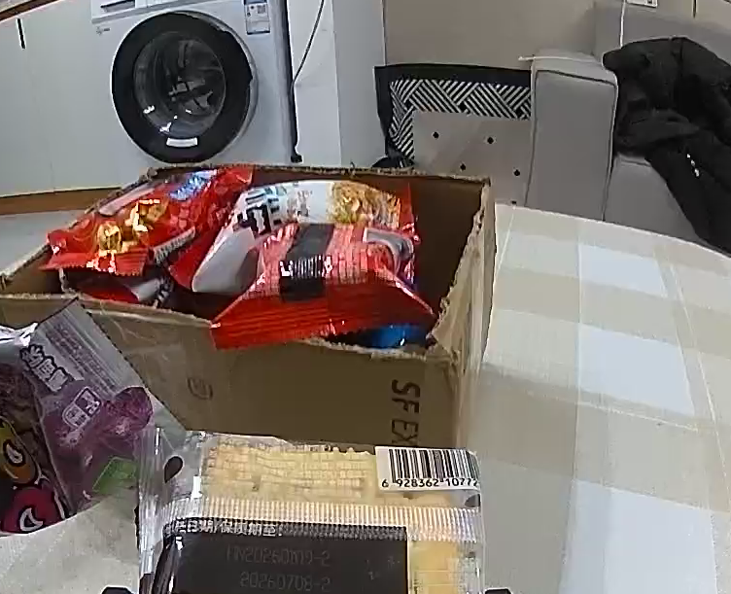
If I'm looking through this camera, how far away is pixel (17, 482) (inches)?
About 5.6 in from the camera.

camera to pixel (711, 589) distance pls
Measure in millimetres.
Estimated at 215 mm.

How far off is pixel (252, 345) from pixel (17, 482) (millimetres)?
That's roughly 86 mm.

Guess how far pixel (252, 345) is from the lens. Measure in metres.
It's 0.191 m away.

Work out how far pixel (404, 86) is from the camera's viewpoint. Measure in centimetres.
Somewhere near 217.5 cm.

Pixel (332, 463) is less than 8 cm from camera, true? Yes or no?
no

